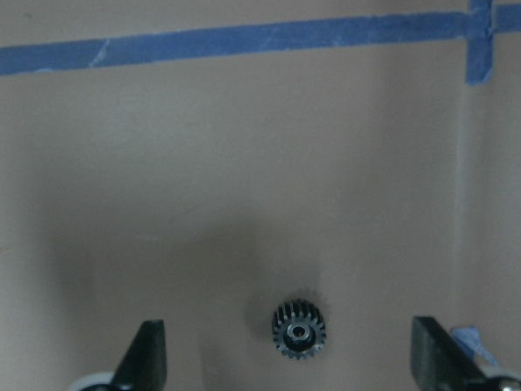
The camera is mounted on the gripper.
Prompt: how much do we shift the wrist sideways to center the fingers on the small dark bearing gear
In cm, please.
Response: right by 0.5

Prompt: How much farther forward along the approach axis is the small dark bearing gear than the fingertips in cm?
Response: 0.7

